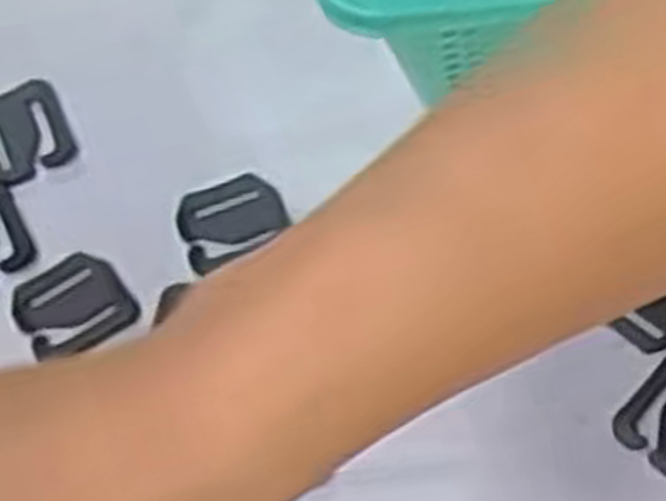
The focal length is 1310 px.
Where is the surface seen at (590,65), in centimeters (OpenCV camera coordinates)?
(4.5, -3.3, 23.0)

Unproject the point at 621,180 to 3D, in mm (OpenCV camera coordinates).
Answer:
(51, -13, 228)

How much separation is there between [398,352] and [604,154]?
0.050m

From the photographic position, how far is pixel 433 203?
0.226 meters

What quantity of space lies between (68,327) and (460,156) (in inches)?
11.02

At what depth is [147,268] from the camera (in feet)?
1.597

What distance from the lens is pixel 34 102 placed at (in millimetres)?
522

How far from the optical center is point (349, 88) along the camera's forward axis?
0.522 metres

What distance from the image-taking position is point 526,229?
226 millimetres

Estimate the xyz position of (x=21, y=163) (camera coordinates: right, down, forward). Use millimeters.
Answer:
(-114, -31, 512)

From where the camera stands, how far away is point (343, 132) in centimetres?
51.4

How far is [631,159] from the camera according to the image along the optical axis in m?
0.228

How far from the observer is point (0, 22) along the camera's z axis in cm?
54.2

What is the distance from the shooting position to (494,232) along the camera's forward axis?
0.740 feet
